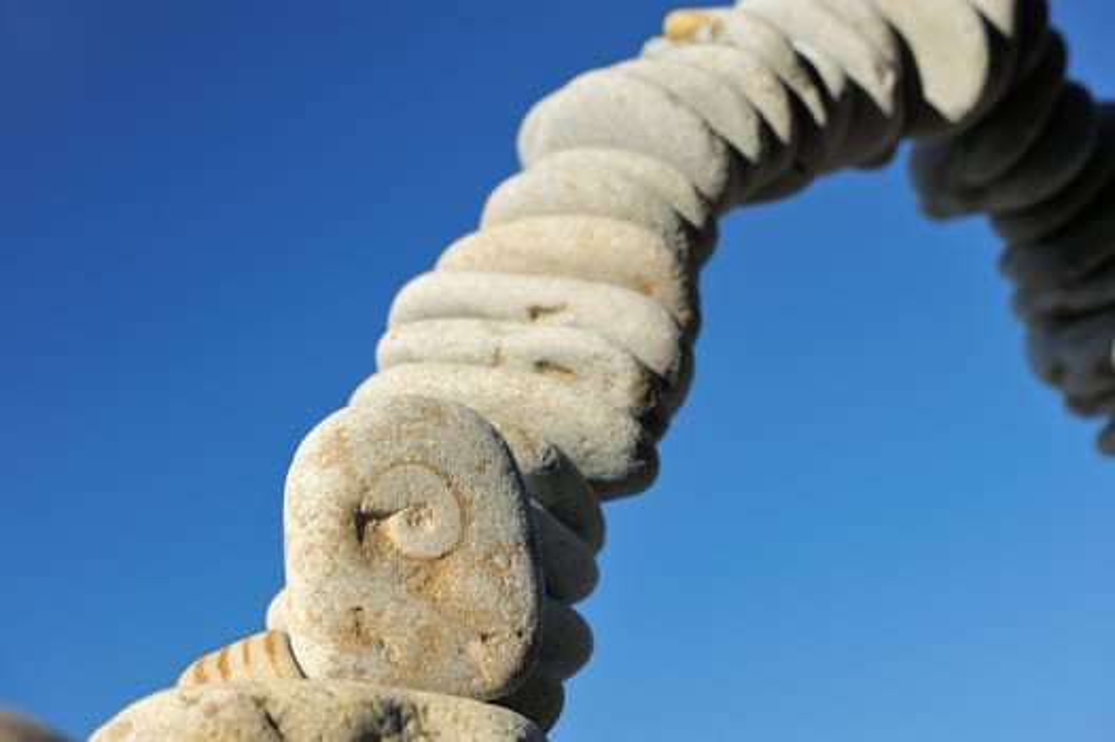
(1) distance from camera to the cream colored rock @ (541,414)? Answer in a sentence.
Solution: The depth is 24.1 in.
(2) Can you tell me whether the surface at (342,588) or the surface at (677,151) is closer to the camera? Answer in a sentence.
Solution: The surface at (342,588) is the nearer one.
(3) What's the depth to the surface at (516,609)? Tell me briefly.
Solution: Somewhere near 20.8 in.
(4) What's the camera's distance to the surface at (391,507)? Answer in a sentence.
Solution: I'd say 20.7 in.
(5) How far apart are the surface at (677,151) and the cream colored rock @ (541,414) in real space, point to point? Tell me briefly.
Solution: Estimated: 5.2 in.
